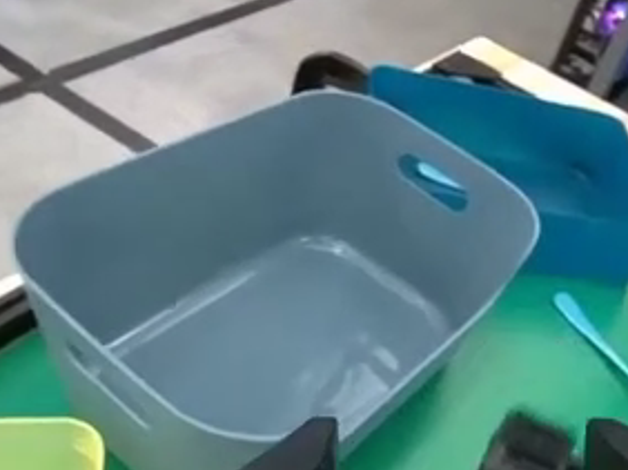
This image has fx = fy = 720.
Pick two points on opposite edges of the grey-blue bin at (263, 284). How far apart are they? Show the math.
Actual span ≈ 28.5 cm
Opposite edges: (60, 373), (524, 198)
Span in the image = √((524 − 60)² + (373 − 198)²) = 496 px
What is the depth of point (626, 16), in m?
1.883
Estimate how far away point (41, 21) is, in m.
2.174
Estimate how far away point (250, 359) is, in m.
0.458
